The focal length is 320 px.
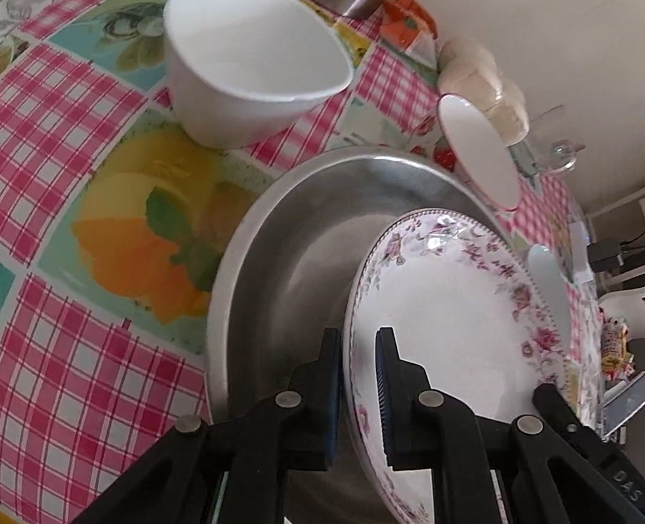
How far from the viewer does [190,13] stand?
13.5cm

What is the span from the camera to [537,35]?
0.36 metres

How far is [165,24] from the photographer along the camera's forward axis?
0.11 metres

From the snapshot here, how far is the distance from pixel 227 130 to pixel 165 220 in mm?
57

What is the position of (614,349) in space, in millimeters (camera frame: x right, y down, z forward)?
(579, 185, 430)

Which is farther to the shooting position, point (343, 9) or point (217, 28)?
point (343, 9)

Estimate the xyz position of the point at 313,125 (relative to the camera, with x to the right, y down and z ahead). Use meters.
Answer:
(-0.009, -0.100, 0.224)

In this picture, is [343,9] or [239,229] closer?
[239,229]

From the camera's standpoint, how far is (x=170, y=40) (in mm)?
110

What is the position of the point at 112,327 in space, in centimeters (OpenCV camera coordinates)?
(-9.8, 3.1, 12.5)

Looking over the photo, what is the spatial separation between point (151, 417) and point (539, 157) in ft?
1.80

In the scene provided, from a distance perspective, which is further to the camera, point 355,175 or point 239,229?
point 355,175

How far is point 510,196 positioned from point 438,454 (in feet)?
0.80

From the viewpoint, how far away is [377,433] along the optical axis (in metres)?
0.12

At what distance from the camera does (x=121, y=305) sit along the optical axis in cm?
13.1

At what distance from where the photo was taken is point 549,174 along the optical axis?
39.4cm

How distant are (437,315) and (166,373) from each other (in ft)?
0.47

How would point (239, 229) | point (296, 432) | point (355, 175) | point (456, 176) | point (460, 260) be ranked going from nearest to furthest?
point (296, 432) < point (239, 229) < point (355, 175) < point (460, 260) < point (456, 176)

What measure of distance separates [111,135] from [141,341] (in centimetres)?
11.4

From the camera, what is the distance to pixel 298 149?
21.0 centimetres

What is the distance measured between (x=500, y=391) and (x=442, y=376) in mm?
53

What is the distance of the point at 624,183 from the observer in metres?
0.52

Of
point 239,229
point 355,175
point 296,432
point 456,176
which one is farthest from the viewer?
point 456,176
